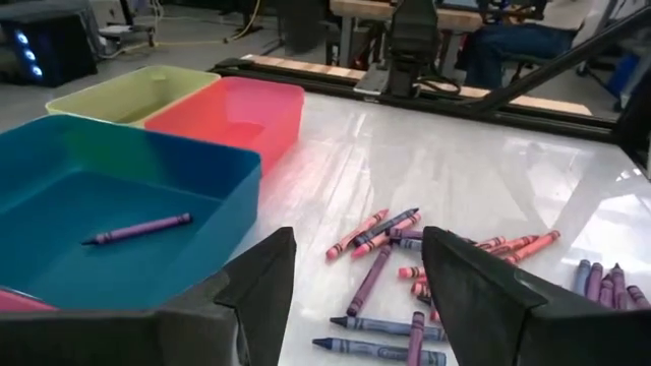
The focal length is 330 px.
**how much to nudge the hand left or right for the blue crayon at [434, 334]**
right by 0.07 m

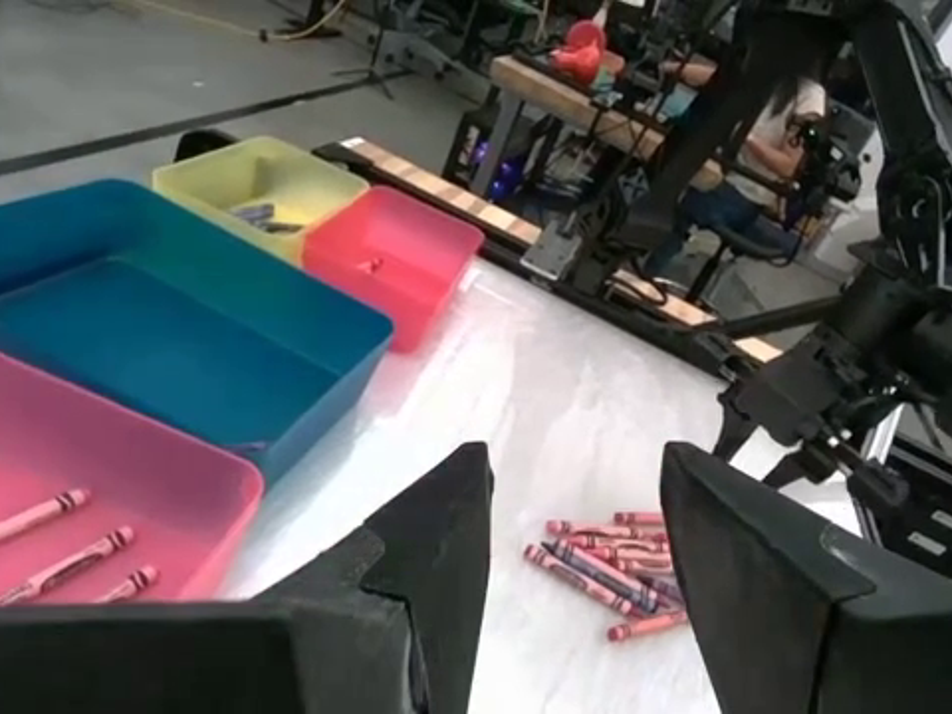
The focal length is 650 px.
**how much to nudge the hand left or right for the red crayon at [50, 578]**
left by 0.23 m

